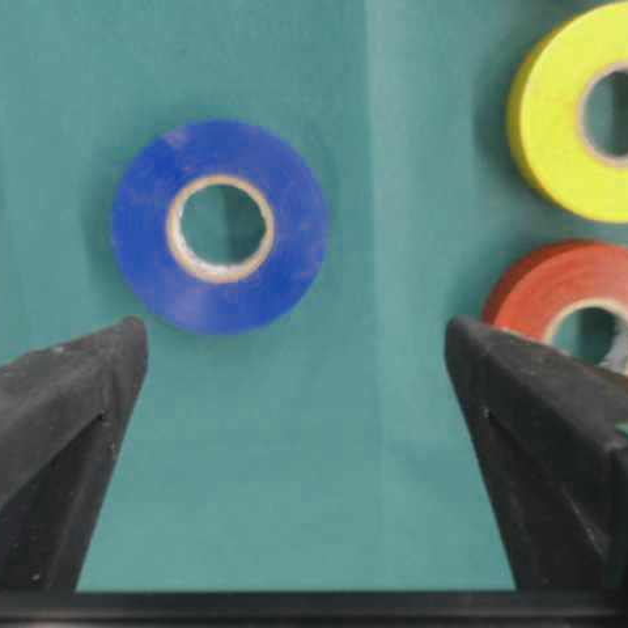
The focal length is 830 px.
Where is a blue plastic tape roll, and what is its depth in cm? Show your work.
Position in the image: (206, 297)
Opposite edges: (113, 226), (327, 226)
Size in the image = 327 - 113 = 214 px
Actual size: about 7.5 cm
Depth = focal length * actual size / size in the image = 830 * 7.5 / 214 = 29.1 cm
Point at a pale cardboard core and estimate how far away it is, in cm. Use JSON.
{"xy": [217, 274], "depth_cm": 29.8}
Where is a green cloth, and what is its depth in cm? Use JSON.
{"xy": [296, 457], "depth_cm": 32.6}
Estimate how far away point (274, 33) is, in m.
0.293
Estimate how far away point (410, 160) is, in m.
0.303
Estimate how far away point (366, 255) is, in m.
0.310
